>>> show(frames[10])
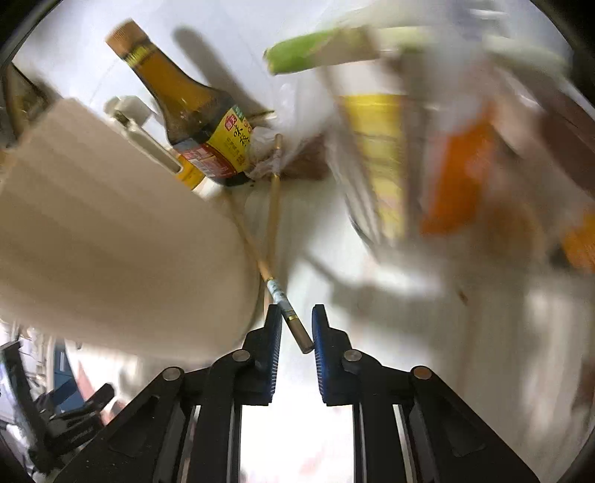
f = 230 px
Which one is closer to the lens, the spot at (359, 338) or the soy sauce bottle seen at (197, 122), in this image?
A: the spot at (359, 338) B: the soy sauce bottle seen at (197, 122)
A
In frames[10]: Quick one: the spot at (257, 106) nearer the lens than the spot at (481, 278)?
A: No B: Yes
A
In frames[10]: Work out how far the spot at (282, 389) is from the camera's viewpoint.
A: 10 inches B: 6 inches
B
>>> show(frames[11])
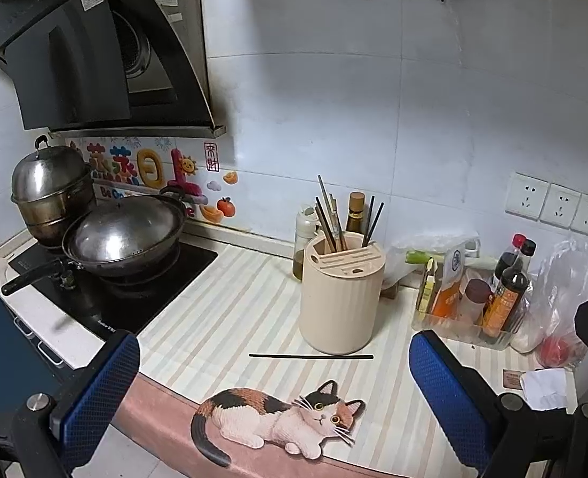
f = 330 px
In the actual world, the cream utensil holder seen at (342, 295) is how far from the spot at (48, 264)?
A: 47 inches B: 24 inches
B
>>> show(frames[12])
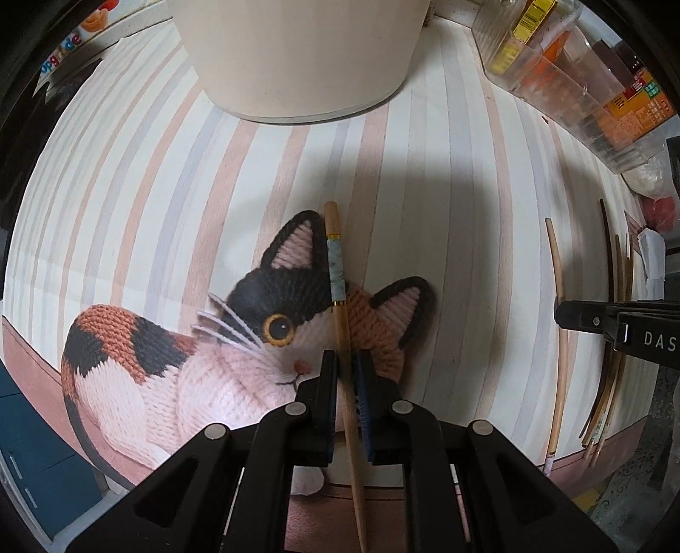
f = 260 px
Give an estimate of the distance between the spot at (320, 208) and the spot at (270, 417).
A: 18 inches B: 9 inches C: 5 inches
C
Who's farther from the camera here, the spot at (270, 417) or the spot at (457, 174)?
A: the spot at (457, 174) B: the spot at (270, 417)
A
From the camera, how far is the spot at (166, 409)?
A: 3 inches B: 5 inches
B
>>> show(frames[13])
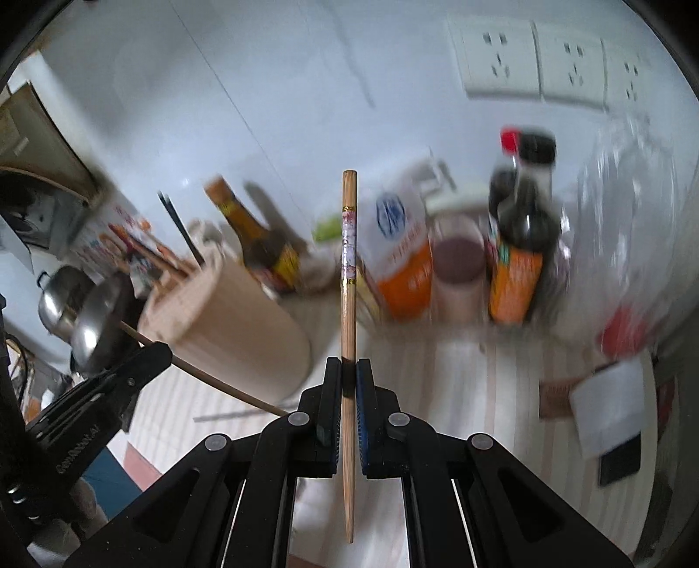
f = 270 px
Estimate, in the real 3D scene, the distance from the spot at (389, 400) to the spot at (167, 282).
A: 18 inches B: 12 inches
B
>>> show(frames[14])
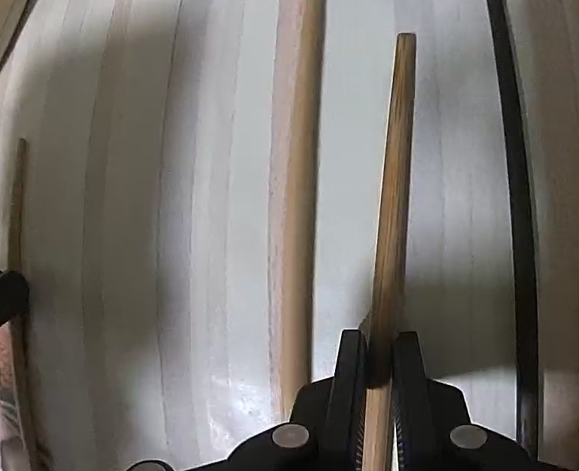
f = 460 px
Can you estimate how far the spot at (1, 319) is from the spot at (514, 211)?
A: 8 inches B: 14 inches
A
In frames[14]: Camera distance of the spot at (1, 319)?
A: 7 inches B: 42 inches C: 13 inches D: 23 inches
A
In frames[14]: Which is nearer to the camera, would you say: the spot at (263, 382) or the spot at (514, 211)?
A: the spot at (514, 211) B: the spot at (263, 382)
A
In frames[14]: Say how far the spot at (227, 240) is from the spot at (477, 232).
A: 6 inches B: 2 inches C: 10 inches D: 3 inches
D
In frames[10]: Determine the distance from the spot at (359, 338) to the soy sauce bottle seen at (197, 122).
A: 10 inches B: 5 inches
A
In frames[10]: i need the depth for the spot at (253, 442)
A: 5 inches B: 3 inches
A
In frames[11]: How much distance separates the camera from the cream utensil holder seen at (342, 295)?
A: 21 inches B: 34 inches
A
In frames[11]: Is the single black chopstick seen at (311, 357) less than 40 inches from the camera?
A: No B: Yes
B
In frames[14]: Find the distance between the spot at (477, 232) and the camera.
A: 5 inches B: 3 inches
A
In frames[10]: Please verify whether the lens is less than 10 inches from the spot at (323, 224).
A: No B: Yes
B
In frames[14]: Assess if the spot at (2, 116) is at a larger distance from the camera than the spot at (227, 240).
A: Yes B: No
A
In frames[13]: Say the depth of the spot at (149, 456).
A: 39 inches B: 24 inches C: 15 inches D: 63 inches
C
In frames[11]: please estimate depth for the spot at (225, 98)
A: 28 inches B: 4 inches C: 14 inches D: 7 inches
A
